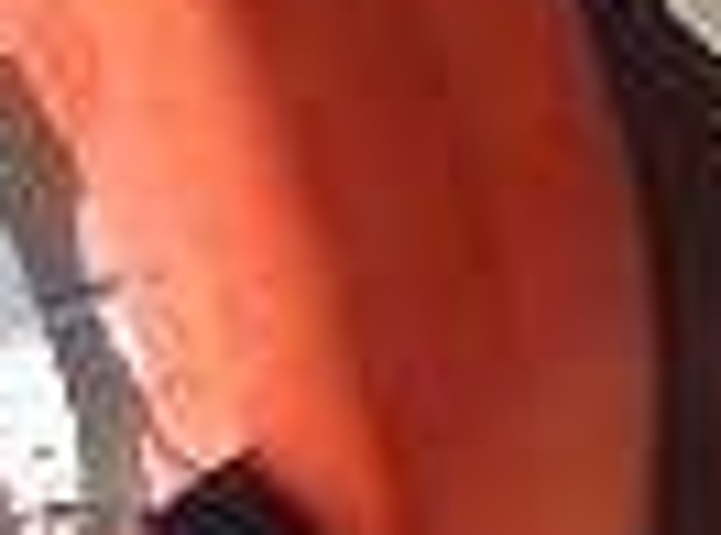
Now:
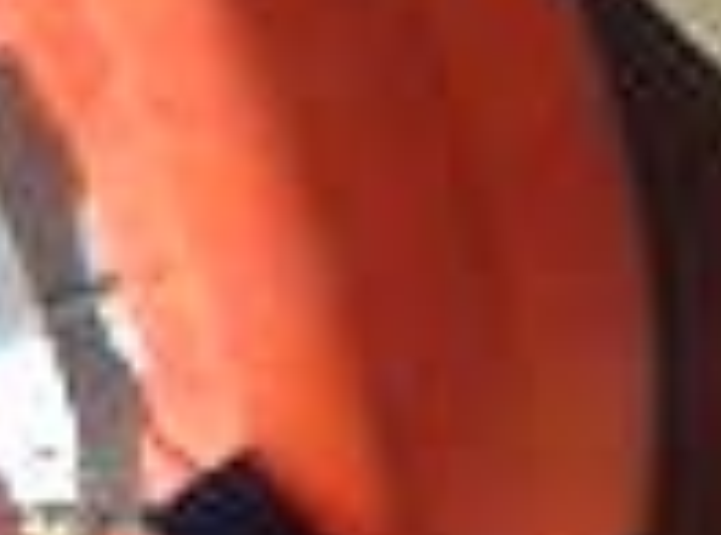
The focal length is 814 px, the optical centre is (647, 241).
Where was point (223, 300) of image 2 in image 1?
[222, 301]
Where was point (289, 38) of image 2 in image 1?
[287, 38]
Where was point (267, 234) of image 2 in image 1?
[266, 235]
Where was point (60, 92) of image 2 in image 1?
[56, 95]
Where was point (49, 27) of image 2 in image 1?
[46, 30]
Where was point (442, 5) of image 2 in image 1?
[440, 5]
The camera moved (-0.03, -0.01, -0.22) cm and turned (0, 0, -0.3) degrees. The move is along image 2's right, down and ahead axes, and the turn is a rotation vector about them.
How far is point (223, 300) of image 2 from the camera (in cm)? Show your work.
In image 1: (222, 301)
Lens distortion: too large to triangulate
Estimated depth ≈ 73.1 cm
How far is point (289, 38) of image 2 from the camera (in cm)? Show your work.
In image 1: (287, 38)
Lens distortion: too large to triangulate
Estimated depth ≈ 67.8 cm
